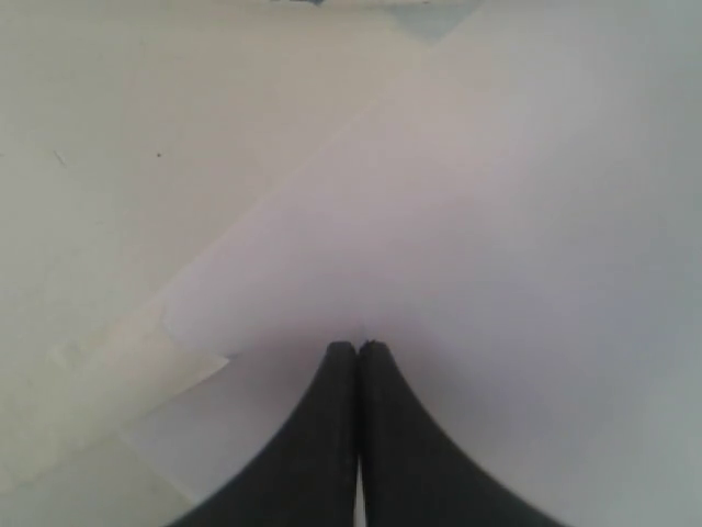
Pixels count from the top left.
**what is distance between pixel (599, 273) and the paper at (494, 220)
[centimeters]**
3.9

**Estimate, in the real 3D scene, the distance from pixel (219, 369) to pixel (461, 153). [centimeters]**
9.4

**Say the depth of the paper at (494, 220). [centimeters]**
16.2

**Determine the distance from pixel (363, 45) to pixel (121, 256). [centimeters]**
9.3

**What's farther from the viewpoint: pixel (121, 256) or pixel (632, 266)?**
pixel (632, 266)

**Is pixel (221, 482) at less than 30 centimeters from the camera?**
Yes

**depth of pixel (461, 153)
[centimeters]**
16.5

